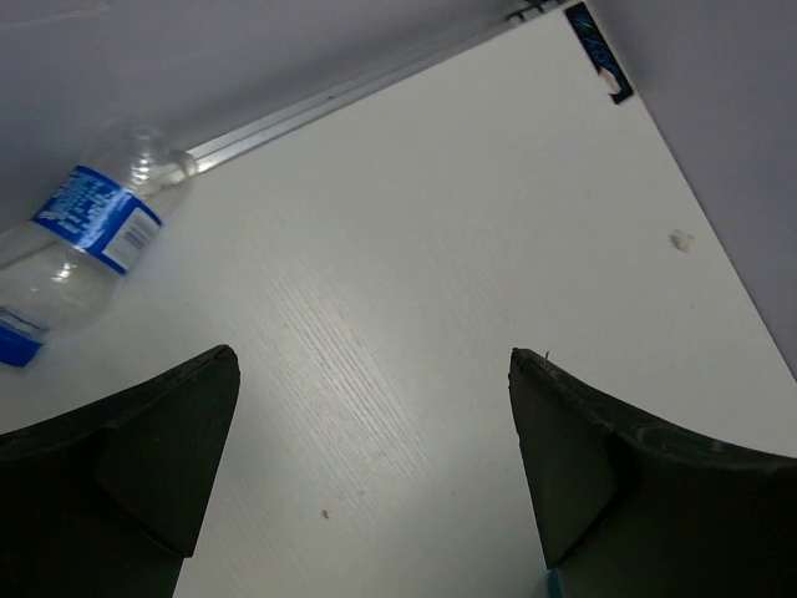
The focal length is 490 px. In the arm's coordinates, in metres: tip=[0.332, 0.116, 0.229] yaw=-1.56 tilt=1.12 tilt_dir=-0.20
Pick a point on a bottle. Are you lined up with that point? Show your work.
Bottle: pixel (65, 262)
Spot straight below the gripper: (262, 380)
Gap right in the image ≈ -0.126 m
Gap up in the image ≈ 0.070 m
Image right, in the arm's axes = (cos(yaw), sin(yaw)) = (cos(-1.56), sin(-1.56)) = (0.011, -1.000)
Image up, in the arm's axes = (-sin(yaw), cos(yaw)) = (1.000, 0.011)
Move = gap right × image right + gap up × image up = -0.126 × (0.011, -1.000) + 0.070 × (1.000, 0.011) = (0.069, 0.127) m
Goal = tip + move = (0.332, 0.116) + (0.069, 0.127) = (0.401, 0.243) m
Distance to move = √(0.069² + 0.127²) = 0.145 m
Lined up (within 0.02 m)? 0.145 ≥ 0.02, so no
